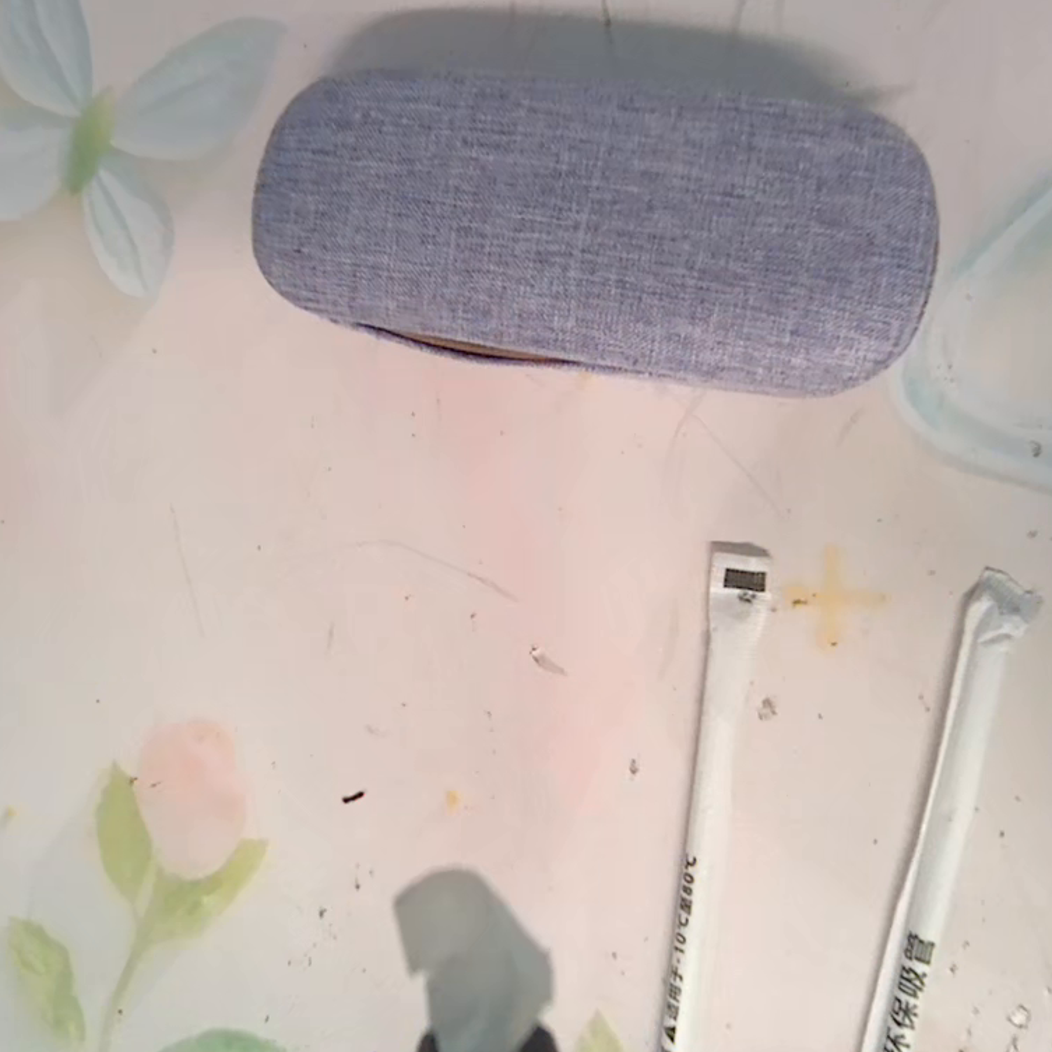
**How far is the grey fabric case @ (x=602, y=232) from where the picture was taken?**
8 in

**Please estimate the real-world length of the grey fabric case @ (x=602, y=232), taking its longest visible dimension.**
6 in

